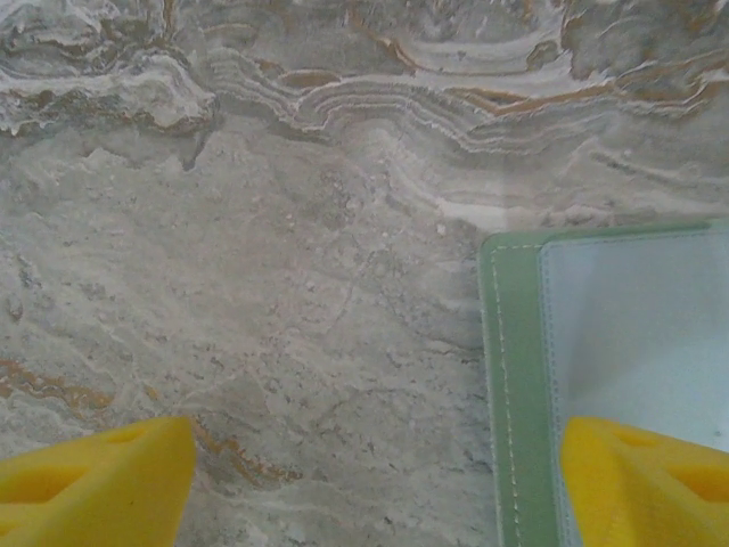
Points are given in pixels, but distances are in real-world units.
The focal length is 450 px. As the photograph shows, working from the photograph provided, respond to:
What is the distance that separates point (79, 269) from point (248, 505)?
0.080 meters

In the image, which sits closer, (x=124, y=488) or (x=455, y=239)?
(x=124, y=488)

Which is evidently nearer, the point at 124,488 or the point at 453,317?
the point at 124,488

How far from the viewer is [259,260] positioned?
0.398 ft

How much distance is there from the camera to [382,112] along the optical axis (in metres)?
0.124

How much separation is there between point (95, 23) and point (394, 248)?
0.377ft

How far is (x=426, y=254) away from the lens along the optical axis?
118mm

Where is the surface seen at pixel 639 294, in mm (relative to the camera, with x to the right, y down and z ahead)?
(65, 5, 107)

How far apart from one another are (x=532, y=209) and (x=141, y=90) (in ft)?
0.383

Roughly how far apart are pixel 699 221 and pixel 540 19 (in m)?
0.069

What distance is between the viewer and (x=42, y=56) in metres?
0.134

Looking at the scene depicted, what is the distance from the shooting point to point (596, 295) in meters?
0.109

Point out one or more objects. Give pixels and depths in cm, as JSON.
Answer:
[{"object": "holder", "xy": [632, 331], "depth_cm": 10.7}]

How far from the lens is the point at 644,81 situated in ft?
0.392

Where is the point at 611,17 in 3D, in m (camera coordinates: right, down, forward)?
(0.067, -0.071, 0.122)

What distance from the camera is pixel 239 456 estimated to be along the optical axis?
0.378ft

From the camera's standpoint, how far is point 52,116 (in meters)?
0.131

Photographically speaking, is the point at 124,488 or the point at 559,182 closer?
the point at 124,488
